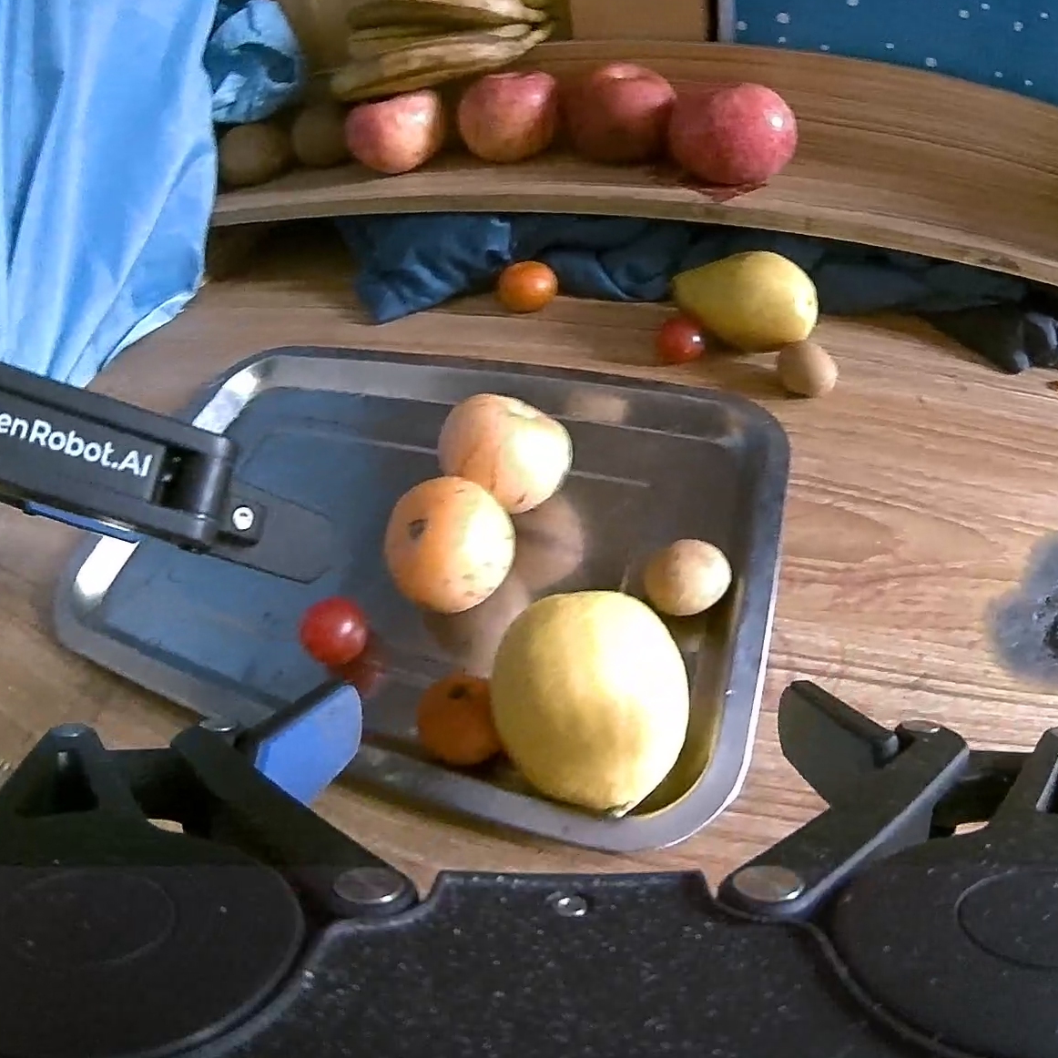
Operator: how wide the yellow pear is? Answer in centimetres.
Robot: 5.5 cm
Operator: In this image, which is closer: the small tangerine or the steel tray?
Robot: the small tangerine
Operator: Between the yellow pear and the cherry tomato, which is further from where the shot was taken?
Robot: the cherry tomato
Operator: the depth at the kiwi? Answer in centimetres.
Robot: 22.7 cm
